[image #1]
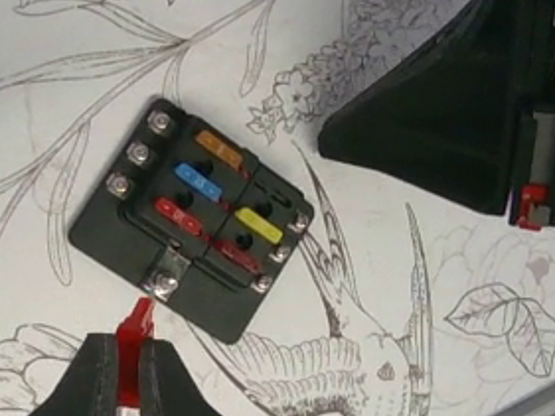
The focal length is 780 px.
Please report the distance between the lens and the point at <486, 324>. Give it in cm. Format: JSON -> {"value_cm": 38.5}
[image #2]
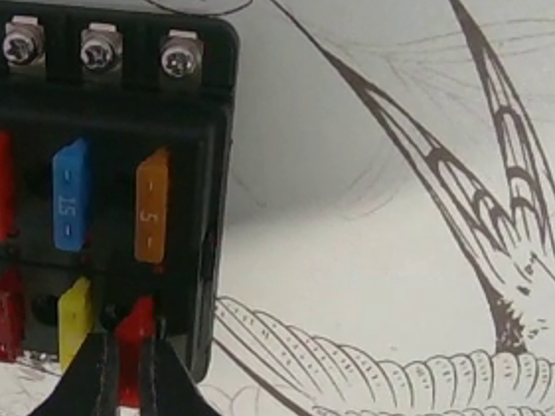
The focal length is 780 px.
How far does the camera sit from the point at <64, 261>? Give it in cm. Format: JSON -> {"value_cm": 14.8}
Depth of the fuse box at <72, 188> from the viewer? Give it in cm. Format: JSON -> {"value_cm": 13.5}
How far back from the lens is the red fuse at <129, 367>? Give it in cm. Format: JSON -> {"value_cm": 11.8}
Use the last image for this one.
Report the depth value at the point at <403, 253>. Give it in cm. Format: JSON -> {"value_cm": 16.7}
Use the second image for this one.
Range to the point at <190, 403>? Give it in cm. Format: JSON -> {"value_cm": 10.2}
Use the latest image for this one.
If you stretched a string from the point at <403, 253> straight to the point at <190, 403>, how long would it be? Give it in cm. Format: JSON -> {"value_cm": 7.6}
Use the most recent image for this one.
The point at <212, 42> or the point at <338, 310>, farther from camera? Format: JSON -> {"value": "point at <338, 310>"}
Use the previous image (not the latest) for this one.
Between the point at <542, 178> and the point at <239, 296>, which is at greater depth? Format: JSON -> {"value": "point at <239, 296>"}
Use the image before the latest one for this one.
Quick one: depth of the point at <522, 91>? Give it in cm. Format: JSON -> {"value_cm": 26.6}
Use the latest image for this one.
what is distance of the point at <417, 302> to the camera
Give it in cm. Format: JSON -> {"value_cm": 17.2}
